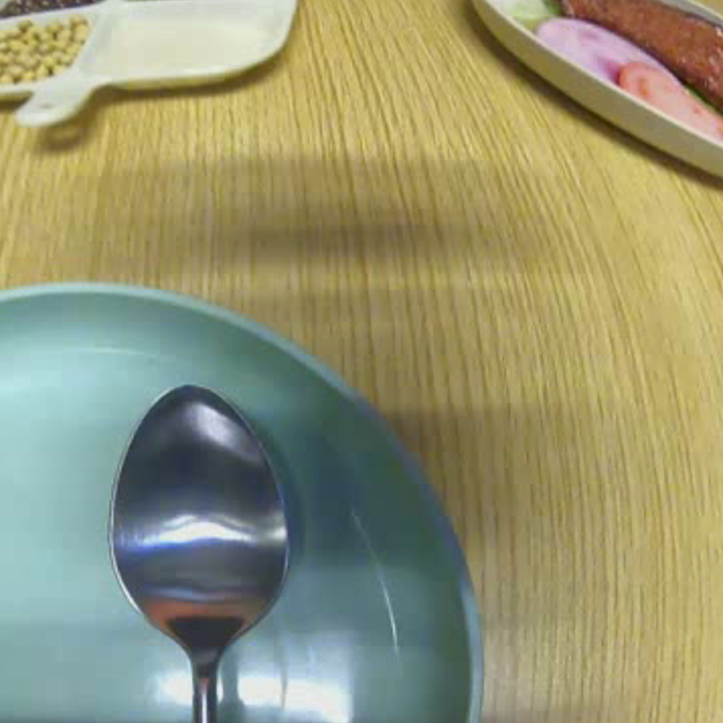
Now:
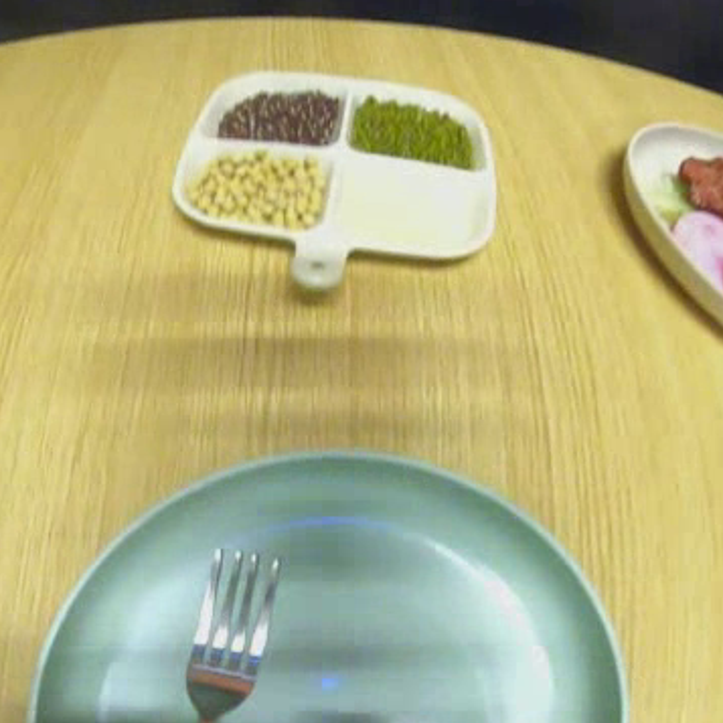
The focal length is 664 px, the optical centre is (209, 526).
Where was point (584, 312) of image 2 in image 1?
[415, 117]
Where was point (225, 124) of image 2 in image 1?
[2, 11]
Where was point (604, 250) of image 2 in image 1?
[450, 58]
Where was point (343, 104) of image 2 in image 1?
out of view
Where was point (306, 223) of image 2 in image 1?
[54, 73]
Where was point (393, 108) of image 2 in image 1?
out of view
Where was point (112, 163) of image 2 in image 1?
out of view
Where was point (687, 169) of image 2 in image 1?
out of view
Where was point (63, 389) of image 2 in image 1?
out of view
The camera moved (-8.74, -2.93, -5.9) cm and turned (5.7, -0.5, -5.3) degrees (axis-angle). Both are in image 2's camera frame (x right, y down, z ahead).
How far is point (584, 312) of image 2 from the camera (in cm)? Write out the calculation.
In image 1: (415, 117)
Lens distortion: too large to triangulate
Depth by eye ≈ 26.9 cm
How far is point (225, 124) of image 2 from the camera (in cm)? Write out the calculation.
In image 1: (2, 11)
Lens distortion: too large to triangulate
Depth by eye ≈ 31.6 cm
